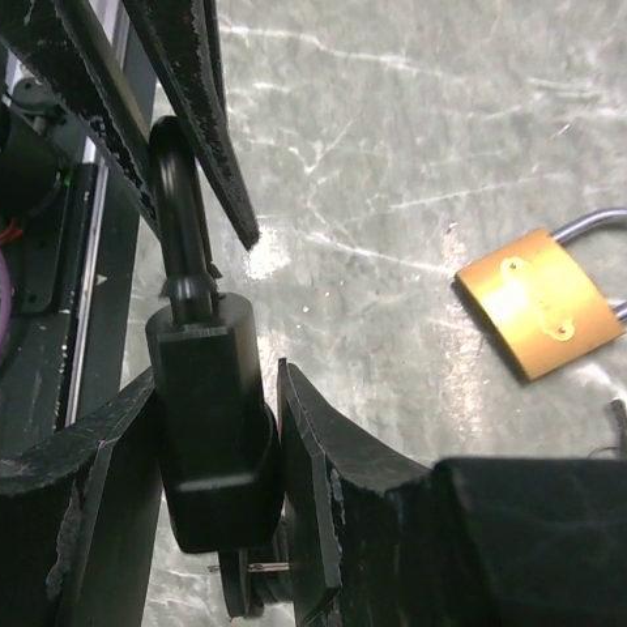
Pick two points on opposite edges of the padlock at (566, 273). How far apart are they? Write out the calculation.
True span ≈ 6.3 cm
Opposite edges: (544, 230), (603, 344)
Span in pixels = √((603 - 544)² + (344 - 230)²) = 128 px
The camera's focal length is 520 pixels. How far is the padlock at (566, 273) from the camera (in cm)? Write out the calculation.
Distance from the camera = focal length × true span / span in pixels = 520 × 6.3 / 128 = 25.6 cm
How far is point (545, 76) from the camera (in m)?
0.304
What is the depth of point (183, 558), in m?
0.285
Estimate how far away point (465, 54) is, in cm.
32.4
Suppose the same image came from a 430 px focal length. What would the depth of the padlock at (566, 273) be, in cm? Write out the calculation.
Distance from the camera = focal length × true span / span in pixels = 430 × 6.3 / 128 = 21.2 cm
